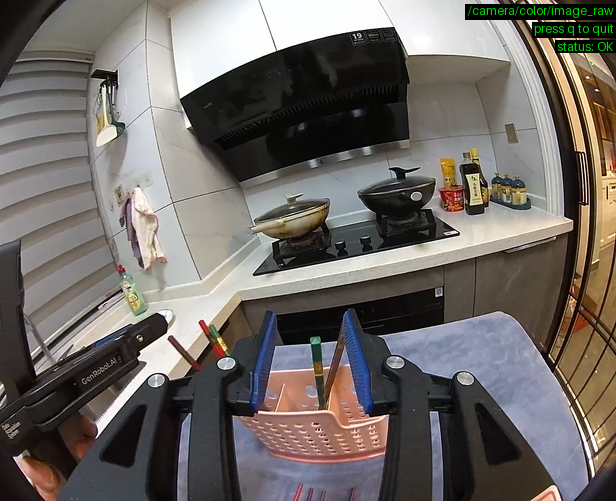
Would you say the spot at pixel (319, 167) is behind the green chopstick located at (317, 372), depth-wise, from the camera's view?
Yep.
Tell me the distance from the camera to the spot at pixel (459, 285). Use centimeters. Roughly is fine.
66
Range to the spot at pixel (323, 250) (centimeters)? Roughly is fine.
92
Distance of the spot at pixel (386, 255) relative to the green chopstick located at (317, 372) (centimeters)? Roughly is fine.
61
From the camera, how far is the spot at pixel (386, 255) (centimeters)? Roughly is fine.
72
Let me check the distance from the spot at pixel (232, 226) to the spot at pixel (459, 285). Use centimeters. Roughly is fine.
99
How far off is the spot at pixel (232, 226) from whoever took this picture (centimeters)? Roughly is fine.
109
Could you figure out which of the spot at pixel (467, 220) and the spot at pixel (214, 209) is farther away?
spot at pixel (214, 209)
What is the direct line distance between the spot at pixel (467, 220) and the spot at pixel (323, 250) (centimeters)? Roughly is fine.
61
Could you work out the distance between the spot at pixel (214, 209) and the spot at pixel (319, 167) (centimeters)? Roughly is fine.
55
